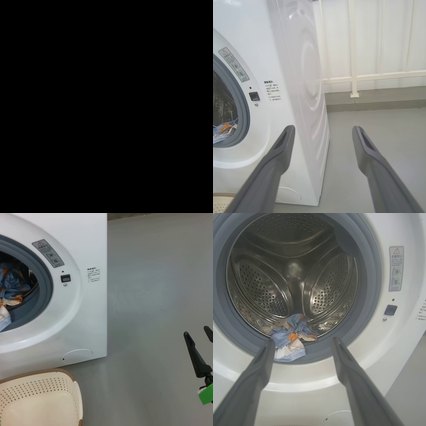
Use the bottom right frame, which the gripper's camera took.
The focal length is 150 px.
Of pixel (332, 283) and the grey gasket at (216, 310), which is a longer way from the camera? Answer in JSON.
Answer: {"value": "pixel (332, 283)"}
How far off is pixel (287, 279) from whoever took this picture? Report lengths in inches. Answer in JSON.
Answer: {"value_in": 23.6}
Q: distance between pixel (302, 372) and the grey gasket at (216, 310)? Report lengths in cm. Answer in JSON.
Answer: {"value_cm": 24.0}
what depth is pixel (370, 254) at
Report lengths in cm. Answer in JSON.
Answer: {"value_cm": 25.9}
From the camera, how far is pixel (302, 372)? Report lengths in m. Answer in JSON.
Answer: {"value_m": 0.362}
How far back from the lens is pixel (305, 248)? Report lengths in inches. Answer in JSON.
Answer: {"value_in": 22.0}
